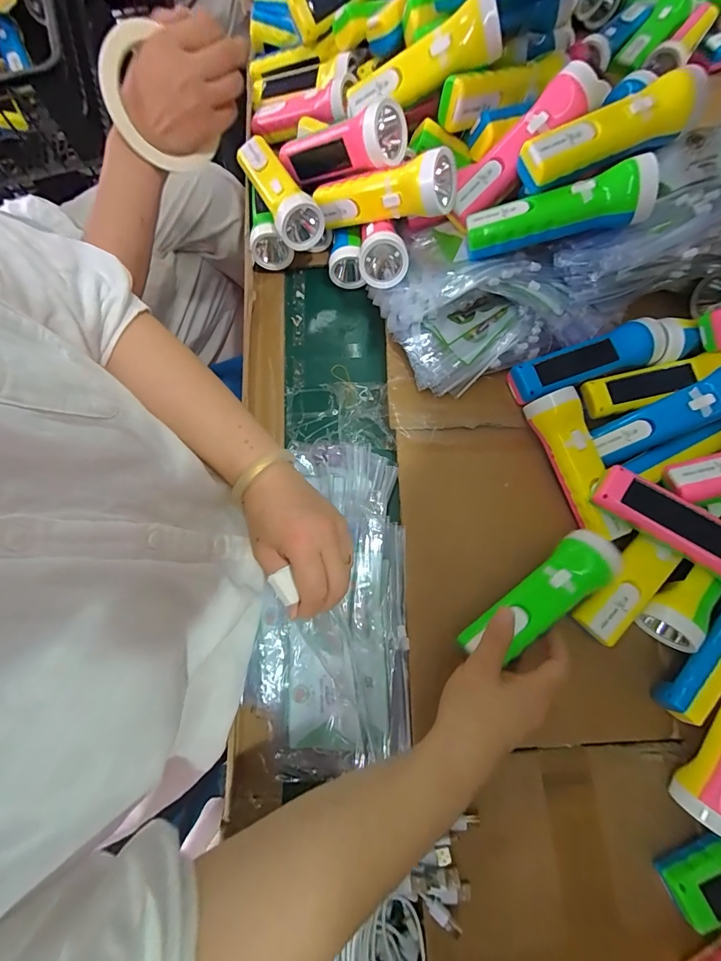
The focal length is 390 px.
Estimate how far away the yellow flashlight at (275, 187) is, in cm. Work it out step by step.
Opposite edges: (246, 141), (315, 245)
Actual span ≈ 15.4 cm
Apparent span = √((315 − 246)² + (245 − 141)²) = 125 px
Distance from the camera = focal length × actual span ÷ apparent span = 390 × 15.4 ÷ 125 = 48.0 cm
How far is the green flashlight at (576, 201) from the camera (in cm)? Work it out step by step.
Opposite edges: (466, 245), (660, 181)
Actual span ≈ 20.1 cm
Apparent span = √((660 − 466)² + (245 − 181)²) = 204 px
Distance from the camera = focal length × actual span ÷ apparent span = 390 × 20.1 ÷ 204 = 38.4 cm
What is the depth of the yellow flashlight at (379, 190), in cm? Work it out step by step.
Opposite edges: (324, 220), (456, 176)
Actual span ≈ 15.3 cm
Apparent span = √((456 − 324)² + (220 − 176)²) = 139 px
Distance from the camera = focal length × actual span ÷ apparent span = 390 × 15.3 ÷ 139 = 42.9 cm
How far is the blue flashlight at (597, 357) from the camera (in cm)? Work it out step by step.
Opposite edges: (507, 383), (684, 331)
Actual span ≈ 20.9 cm
Apparent span = √((684 − 507)² + (383 − 331)²) = 184 px
Distance from the camera = focal length × actual span ÷ apparent span = 390 × 20.9 ÷ 184 = 44.3 cm
